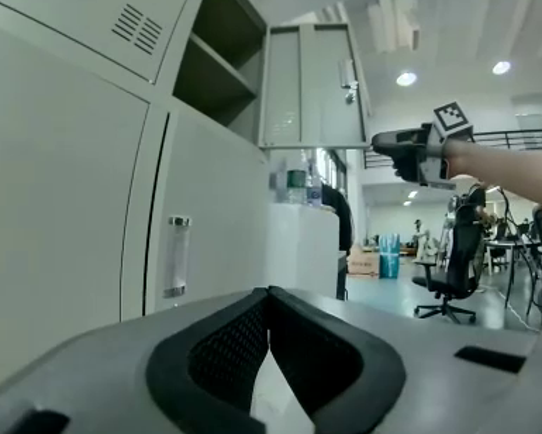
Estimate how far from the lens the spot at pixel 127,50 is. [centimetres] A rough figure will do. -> 19 centimetres
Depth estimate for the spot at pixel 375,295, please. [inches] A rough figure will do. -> 112 inches
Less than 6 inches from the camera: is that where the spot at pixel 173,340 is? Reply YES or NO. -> YES
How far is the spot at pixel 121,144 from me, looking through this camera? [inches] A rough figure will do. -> 8 inches
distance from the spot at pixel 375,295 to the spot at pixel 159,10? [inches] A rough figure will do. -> 134 inches
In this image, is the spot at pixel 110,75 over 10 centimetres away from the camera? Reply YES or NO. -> YES
